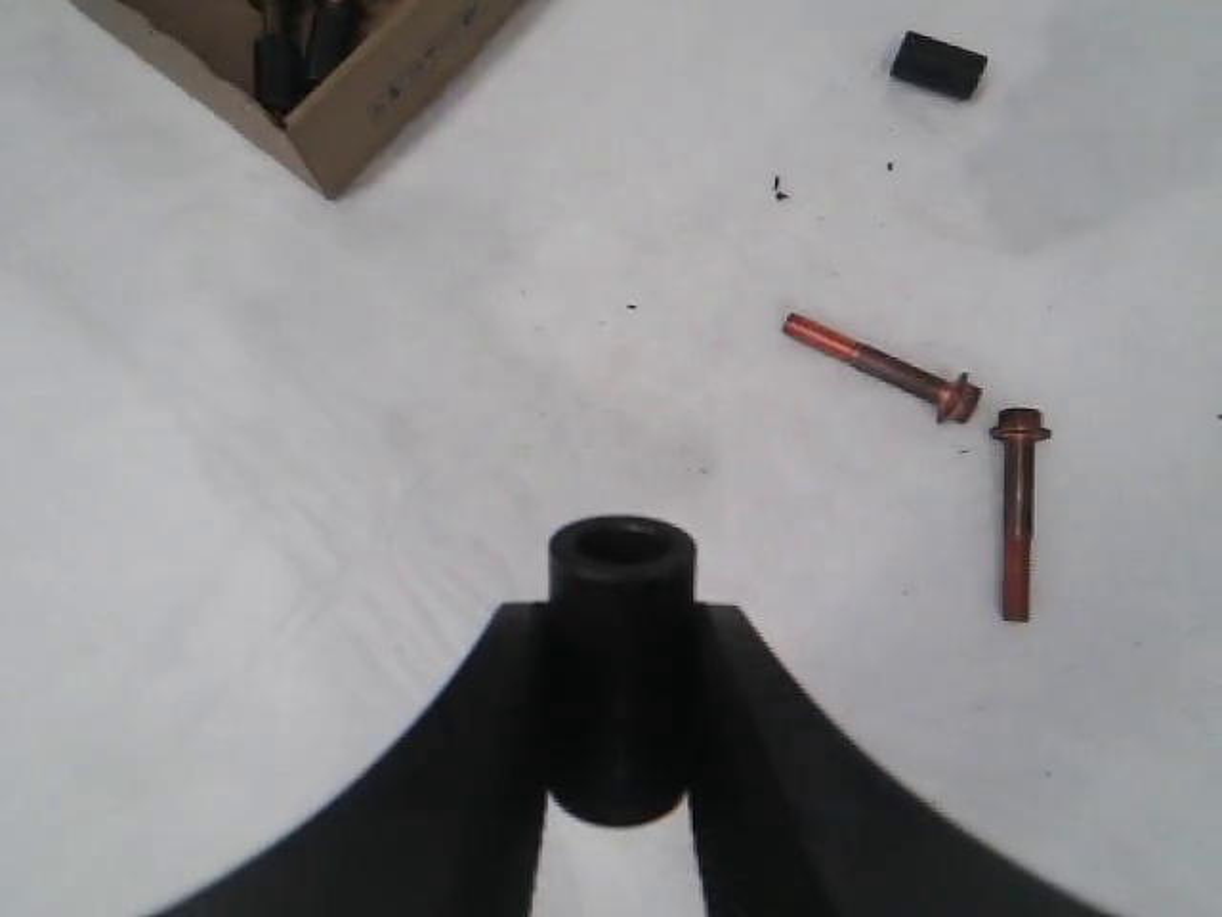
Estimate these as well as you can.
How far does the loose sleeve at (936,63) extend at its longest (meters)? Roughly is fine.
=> 0.03
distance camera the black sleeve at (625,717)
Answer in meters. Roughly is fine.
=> 0.11
